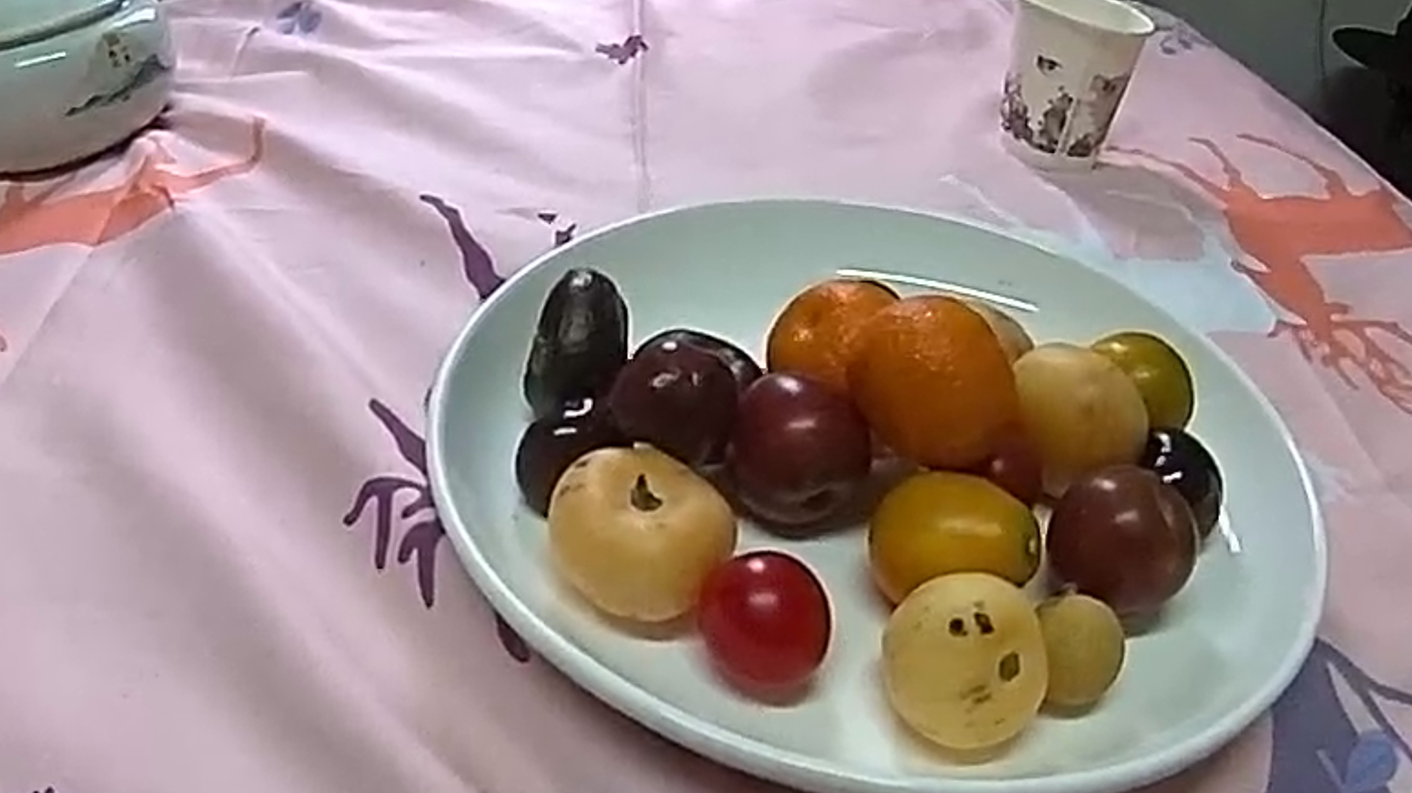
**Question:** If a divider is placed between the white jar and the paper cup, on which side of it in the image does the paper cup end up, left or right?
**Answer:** right

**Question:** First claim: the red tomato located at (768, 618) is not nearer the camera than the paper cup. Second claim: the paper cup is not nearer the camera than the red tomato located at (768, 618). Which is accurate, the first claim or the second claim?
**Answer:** the second claim

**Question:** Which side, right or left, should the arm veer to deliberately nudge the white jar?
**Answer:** left

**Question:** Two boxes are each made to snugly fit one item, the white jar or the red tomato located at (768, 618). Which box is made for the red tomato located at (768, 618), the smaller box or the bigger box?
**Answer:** the smaller box

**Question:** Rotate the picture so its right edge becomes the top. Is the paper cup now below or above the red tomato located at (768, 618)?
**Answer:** above

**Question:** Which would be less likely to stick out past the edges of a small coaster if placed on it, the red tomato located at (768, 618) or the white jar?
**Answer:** the red tomato

